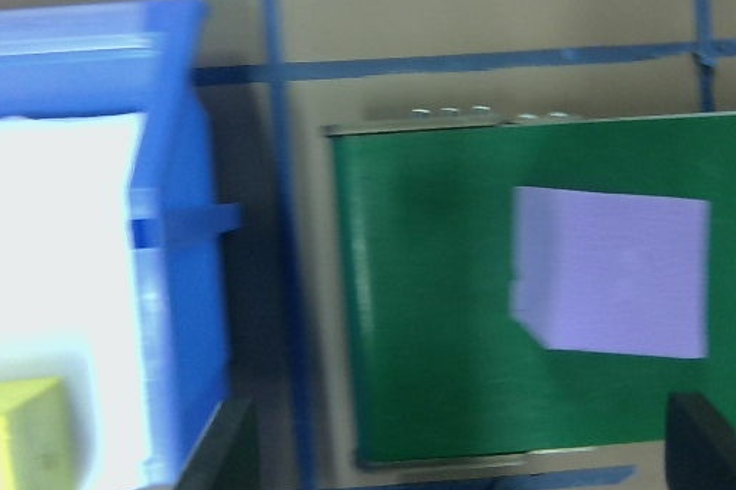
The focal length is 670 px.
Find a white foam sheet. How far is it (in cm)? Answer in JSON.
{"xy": [35, 265], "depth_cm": 33.4}
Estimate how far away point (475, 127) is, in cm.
30.5
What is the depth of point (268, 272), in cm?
37.3
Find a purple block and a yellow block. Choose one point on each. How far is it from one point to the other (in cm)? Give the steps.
Purple block: at (610, 265), depth ~ 30.0 cm
Yellow block: at (6, 463), depth ~ 28.7 cm
Difference across the image ~ 27.7 cm
Depth difference = 30.0 - 28.7 = 1.3 cm
Distance = sqrt(difference across the image**2 + depth difference**2) = sqrt(27.7**2 + 1.3**2) = 27.7 cm
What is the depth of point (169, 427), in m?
0.24
